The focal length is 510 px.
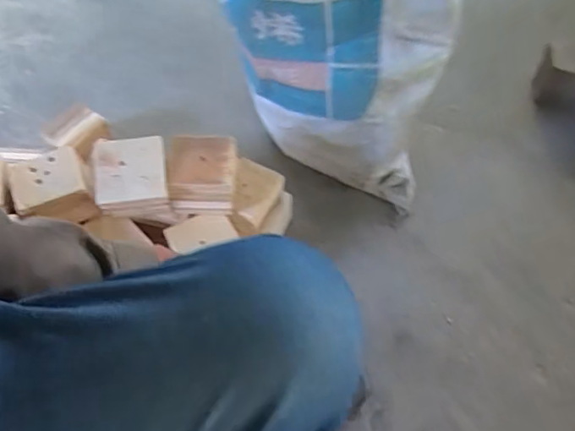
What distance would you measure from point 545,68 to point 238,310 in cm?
116.3

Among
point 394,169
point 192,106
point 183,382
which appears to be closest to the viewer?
point 183,382

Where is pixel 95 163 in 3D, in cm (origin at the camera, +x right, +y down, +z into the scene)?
(-26.8, -7.3, 71.6)

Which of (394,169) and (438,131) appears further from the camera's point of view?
(438,131)

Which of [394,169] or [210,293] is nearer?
[210,293]

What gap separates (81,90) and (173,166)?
1.998ft

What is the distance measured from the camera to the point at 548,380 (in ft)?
2.704

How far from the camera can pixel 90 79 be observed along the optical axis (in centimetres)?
119.4

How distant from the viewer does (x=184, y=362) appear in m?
0.297

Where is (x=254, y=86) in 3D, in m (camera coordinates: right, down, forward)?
(-0.060, -0.231, 0.918)

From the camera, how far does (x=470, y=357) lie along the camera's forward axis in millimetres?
825

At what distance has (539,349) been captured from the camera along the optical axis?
852 millimetres

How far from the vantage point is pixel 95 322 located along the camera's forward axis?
0.311 m

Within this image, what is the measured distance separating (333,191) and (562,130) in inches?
23.07

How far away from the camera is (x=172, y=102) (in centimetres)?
116.6

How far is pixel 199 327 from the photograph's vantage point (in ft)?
0.986

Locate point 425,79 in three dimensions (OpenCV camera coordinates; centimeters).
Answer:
(22.8, -22.4, 84.5)

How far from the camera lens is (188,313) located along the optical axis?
0.305 metres

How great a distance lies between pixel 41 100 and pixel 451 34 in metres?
0.829

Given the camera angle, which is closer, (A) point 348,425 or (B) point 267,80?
(A) point 348,425

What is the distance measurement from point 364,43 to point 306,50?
0.092m

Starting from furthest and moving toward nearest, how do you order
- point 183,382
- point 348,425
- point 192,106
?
point 192,106
point 348,425
point 183,382

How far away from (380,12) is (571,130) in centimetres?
65.3
